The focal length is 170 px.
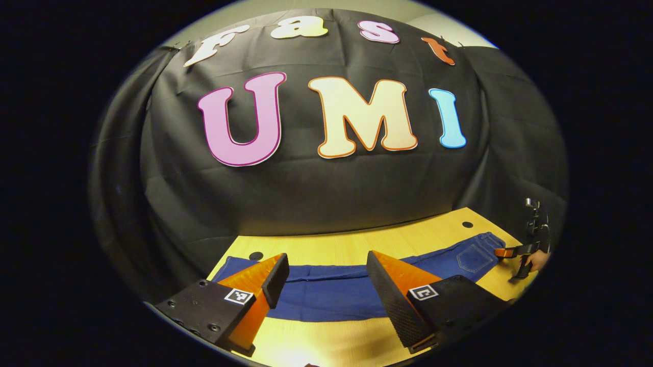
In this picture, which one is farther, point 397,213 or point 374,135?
point 397,213

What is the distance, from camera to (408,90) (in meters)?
0.42

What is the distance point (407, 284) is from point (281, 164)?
46.1 centimetres

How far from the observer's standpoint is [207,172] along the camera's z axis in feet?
1.50

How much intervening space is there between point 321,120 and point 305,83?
15.0cm

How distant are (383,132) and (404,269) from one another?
46.6 centimetres

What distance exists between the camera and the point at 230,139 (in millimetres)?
420

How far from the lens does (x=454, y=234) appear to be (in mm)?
467

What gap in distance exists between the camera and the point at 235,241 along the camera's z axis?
600 mm

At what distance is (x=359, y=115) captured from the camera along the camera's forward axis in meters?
0.44

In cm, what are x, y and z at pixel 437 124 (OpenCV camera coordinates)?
(41.9, -26.4, 46.6)

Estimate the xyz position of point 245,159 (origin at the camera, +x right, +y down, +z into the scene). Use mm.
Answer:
(-246, -93, 451)

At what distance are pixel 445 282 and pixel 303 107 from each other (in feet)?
1.67

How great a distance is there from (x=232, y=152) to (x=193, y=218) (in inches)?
15.63

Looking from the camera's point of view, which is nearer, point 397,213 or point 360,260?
point 360,260

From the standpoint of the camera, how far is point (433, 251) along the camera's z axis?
417 millimetres

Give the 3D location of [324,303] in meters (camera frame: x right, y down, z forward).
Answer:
(-0.005, 0.322, 0.302)

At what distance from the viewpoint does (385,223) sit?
608 mm

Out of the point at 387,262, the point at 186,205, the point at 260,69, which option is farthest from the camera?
the point at 186,205

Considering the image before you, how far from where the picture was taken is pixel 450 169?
53.2 cm

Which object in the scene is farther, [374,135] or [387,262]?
[374,135]

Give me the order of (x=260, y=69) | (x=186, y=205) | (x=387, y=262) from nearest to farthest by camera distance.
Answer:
1. (x=387, y=262)
2. (x=260, y=69)
3. (x=186, y=205)

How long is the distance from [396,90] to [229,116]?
55.0cm
